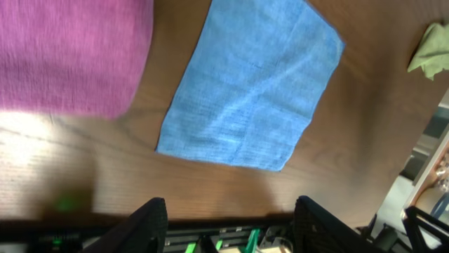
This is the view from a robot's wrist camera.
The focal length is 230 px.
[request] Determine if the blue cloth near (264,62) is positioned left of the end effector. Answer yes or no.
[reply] no
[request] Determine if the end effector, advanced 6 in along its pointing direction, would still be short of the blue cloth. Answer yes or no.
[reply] yes
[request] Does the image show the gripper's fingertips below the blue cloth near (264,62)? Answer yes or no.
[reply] yes
